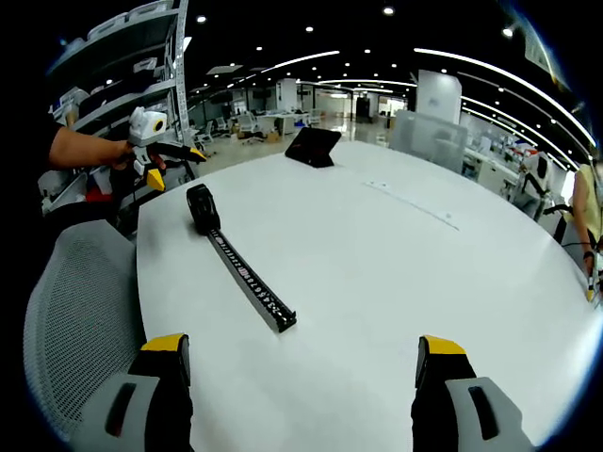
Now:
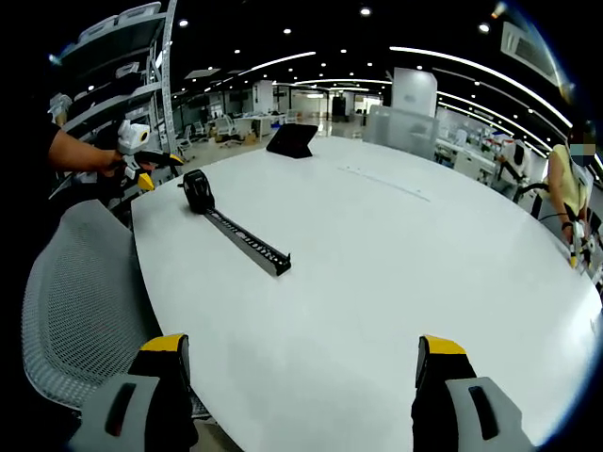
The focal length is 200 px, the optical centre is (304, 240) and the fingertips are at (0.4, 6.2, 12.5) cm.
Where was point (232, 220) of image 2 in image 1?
[236, 250]
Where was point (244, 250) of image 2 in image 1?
[245, 292]
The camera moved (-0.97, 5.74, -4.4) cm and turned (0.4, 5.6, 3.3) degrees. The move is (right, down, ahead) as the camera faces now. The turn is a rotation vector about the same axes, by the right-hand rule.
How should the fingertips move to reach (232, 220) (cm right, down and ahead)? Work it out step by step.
In image 1: (236, 250)
Lens distortion: small
Corrected for the turn = (236, 250) rotated by (-0.4, -5.6, -3.3) degrees = (214, 256)
Parallax in y = 256 − 220 = 36 px
Pixels from centre = 256 − 240 = 16 px
Depth = (focal length × move down − pixels from centre × move ahead) ÷ parallax = (200 × 5.74 − 16 × (-4.4)) ÷ 36 = (1148 − (-70.4)) ÷ 36 = 1218.4 ÷ 36 = 33.8 cm
Right of the camera ≈ -12.8 cm
Down from the camera ≈ -3.5 cm
Offset = (right, down, depth) − fingertips = (-12.8, -3.5, 33.8) − (0.4, 6.2, 12.5) = (-13.2, -9.7, 21.3) cm
Is that point where the fingertips would close? no
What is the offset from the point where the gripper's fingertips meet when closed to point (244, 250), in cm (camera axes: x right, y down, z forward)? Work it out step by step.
In image 1: (245, 292)
Lens distortion: small
Corrected for the turn = (245, 292) rotated by (-0.4, -5.6, -3.3) degrees = (226, 299)
Parallax in y = 299 − 250 = 49 px
Pixels from centre = 299 − 240 = 59 px
Depth = (focal length × move down − pixels from centre × move ahead) ÷ parallax = (200 × 5.74 − 59 × (-4.4)) ÷ 49 = (1148 − (-259.6)) ÷ 49 = 1407.6 ÷ 49 = 28.7 cm
Right of the camera ≈ -8.9 cm
Down from the camera ≈ 1.6 cm
Offset = (right, down, depth) − fingertips = (-8.9, 1.6, 28.7) − (0.4, 6.2, 12.5) = (-9.3, -4.6, 16.2) cm
Is that point where the fingertips would close? no
